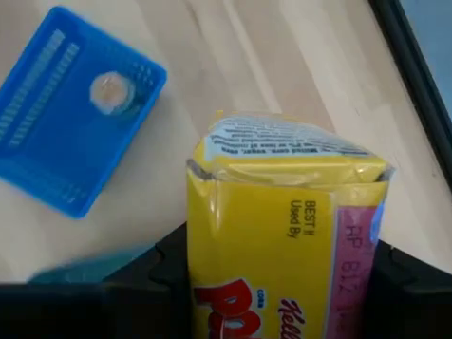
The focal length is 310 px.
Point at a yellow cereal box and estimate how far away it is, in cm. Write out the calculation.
Position in the image: (281, 236)
Edges: (188, 226), (379, 226)
Size in the image = 379 - 188 = 191 px
Physical size ≈ 4.0 cm
Depth = focal length · physical size / size in the image = 310 · 4.0 / 191 = 6.5 cm
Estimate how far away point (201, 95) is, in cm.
33.4
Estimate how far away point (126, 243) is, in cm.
32.7
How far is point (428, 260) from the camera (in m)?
0.36
